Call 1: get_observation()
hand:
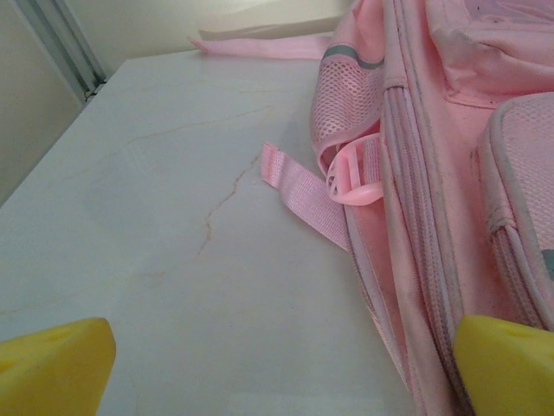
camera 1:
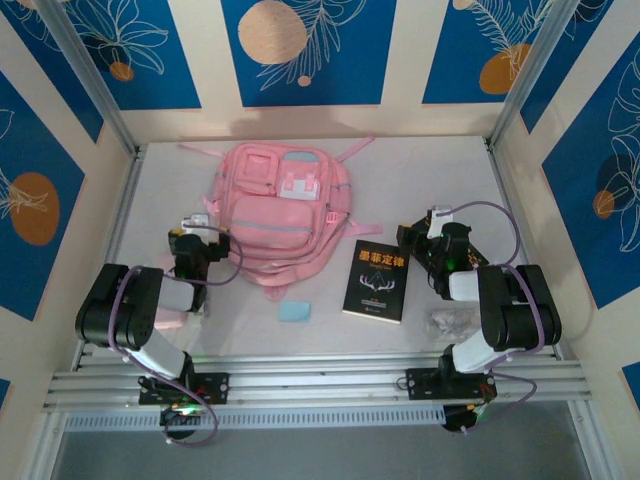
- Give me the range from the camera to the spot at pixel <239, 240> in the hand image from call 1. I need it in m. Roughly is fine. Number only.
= 0.21
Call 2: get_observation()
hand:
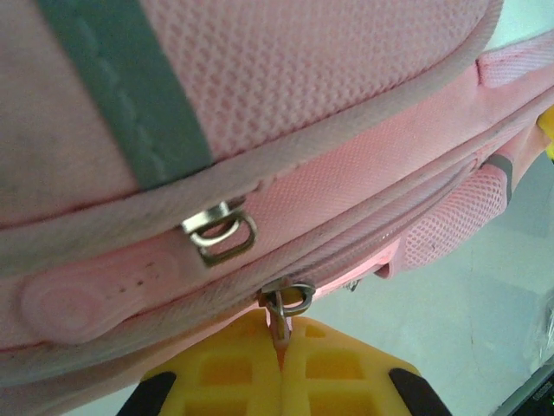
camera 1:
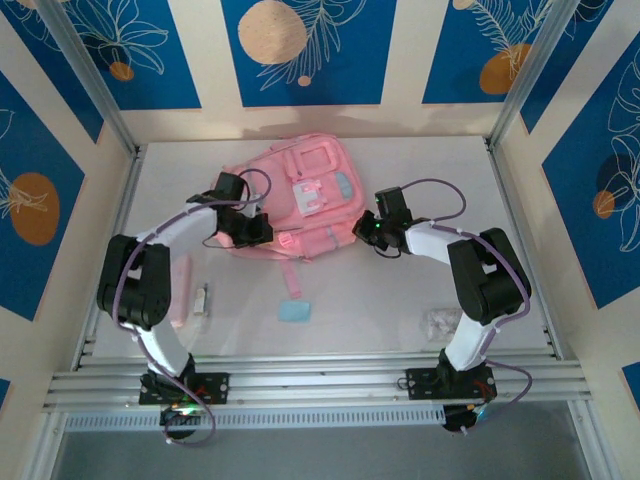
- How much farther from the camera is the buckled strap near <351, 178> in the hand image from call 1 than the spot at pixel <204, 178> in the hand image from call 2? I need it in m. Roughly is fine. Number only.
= 0.11
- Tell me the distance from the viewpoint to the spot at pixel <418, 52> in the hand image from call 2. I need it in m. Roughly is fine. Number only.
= 0.08
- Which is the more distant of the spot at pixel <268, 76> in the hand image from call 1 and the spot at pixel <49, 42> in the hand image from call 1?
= spot at pixel <49, 42> in the hand image from call 1
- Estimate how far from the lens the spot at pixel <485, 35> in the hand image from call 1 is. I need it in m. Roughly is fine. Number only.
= 0.17
